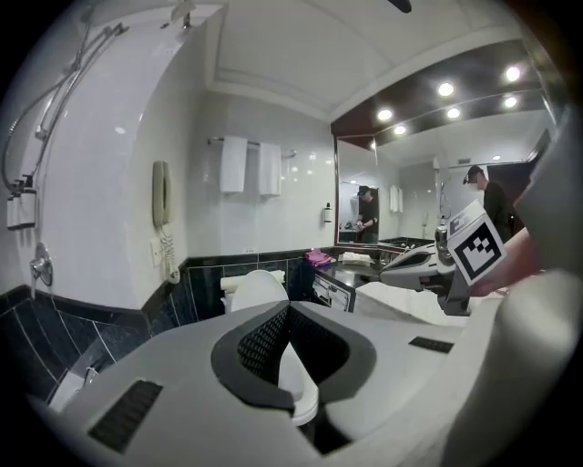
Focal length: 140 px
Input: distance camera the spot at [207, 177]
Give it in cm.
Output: Close to 75.4 cm.
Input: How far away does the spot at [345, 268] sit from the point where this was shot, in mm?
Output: The depth is 922 mm.
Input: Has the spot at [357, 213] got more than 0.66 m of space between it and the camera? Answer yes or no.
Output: yes
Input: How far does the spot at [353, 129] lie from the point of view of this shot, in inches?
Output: 41.5 in.
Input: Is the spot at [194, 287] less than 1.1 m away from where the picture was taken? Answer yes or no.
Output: yes
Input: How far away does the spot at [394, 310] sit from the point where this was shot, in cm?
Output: Depth: 43.3 cm.
